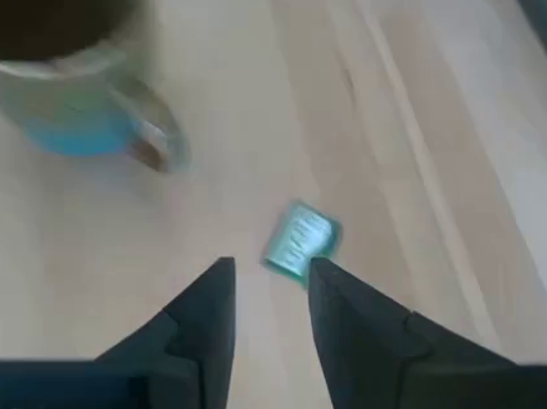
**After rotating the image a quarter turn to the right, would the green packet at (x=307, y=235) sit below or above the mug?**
Below

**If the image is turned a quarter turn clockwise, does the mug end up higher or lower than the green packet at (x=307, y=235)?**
Higher

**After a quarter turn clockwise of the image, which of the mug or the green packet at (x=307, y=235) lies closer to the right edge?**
The mug

